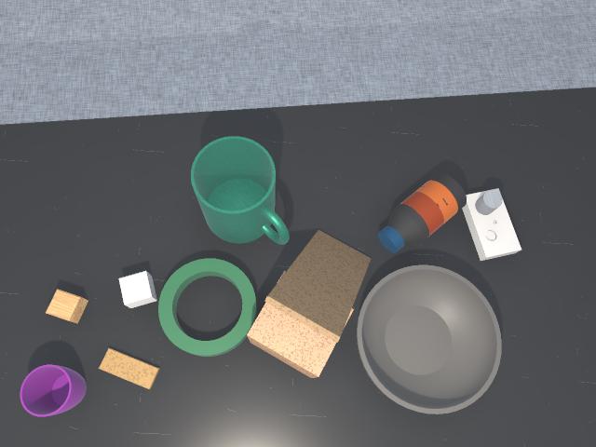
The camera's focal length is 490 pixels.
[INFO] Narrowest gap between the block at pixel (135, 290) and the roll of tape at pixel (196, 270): 0.3 inches
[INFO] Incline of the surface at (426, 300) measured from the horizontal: 29 deg
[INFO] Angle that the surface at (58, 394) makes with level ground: 1 deg
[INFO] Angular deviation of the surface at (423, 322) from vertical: 90 deg
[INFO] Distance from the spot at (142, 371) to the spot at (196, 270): 4.8 inches
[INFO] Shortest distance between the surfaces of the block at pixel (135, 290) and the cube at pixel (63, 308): 1.7 inches
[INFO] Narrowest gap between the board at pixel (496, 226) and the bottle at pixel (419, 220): 0.3 inches
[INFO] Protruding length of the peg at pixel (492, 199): 1.0 inches
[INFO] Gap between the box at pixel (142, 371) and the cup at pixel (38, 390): 0.7 inches
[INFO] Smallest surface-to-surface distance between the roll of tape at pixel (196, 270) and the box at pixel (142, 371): 1.2 inches
